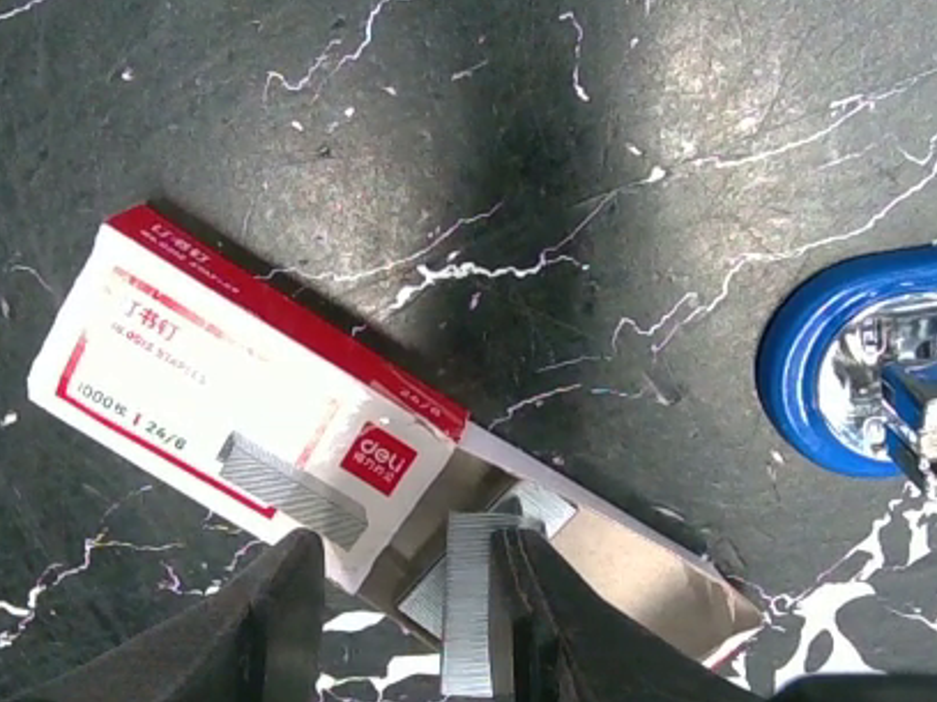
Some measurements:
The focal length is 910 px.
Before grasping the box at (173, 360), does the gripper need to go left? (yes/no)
Yes
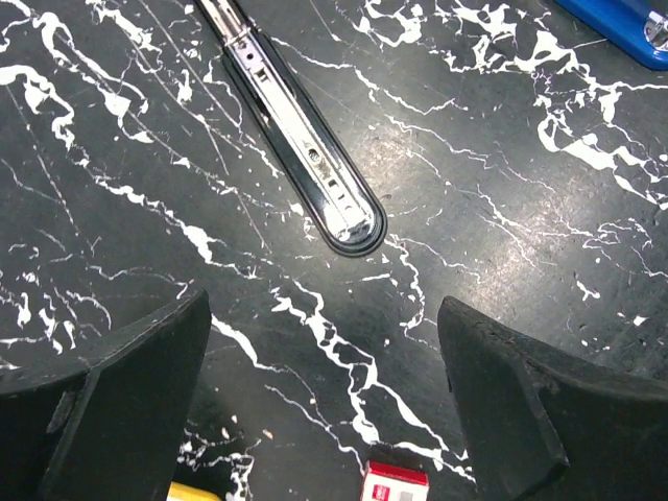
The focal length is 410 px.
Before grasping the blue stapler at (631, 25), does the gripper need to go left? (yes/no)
No
